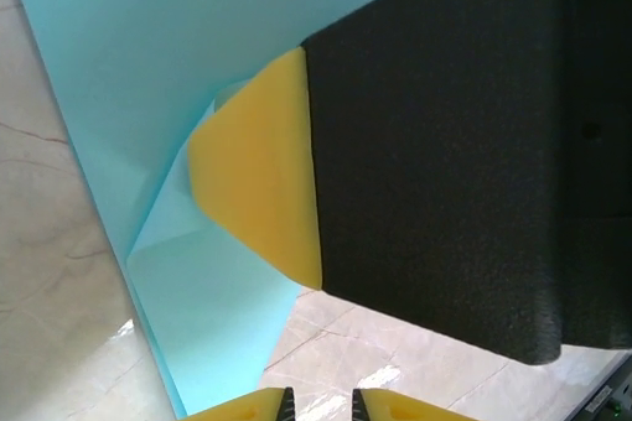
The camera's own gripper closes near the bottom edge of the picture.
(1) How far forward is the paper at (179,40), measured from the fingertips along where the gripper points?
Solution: Roughly 3.8 cm.
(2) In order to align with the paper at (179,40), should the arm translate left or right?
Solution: The answer is left.
